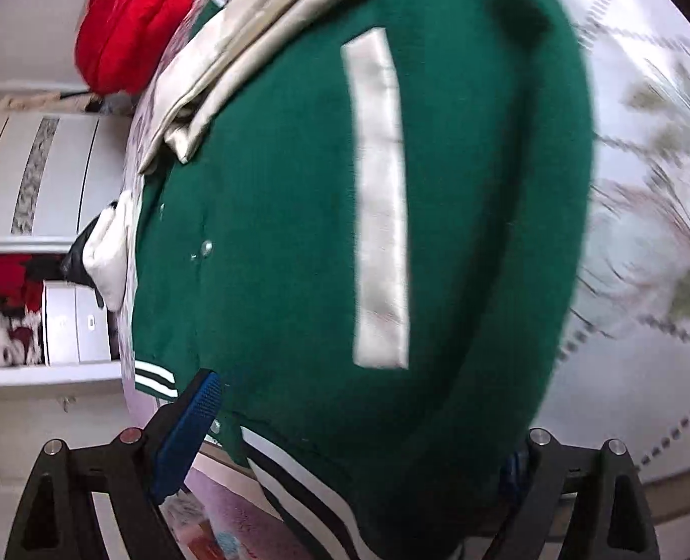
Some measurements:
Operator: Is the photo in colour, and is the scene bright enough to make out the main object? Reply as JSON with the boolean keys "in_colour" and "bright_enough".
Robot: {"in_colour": true, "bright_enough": true}
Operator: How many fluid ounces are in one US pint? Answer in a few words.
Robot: 16 fluid ounces
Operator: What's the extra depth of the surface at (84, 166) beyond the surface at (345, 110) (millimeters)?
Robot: around 1130 millimeters
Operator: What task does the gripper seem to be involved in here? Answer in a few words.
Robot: Handling or folding clothing
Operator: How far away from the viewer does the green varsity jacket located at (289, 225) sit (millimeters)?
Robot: around 171 millimeters
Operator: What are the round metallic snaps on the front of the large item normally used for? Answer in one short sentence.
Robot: They are used to fasten the front closed.
